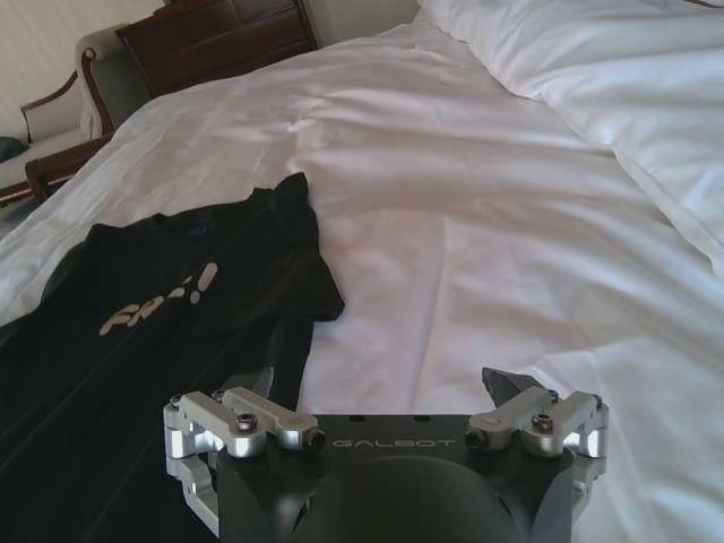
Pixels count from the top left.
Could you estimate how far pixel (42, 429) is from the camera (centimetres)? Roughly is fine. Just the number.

37

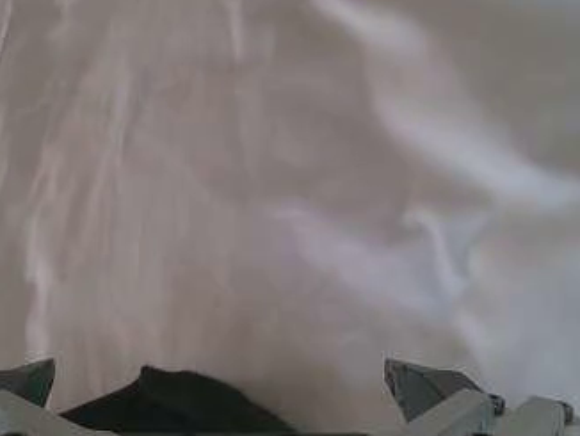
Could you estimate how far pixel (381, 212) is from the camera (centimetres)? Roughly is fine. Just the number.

30

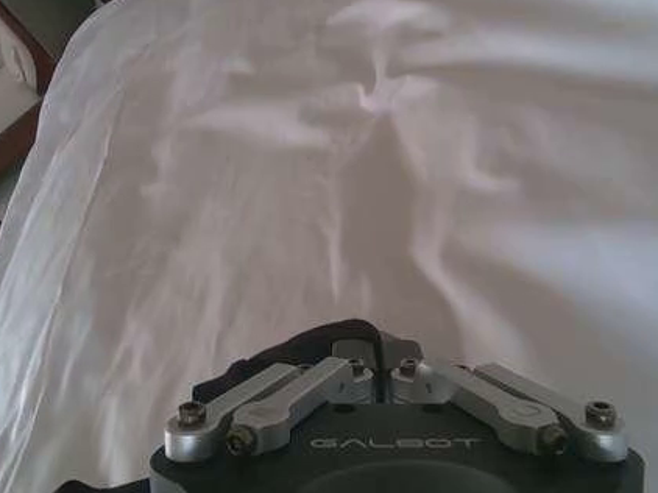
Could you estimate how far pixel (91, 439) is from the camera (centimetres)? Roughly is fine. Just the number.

48

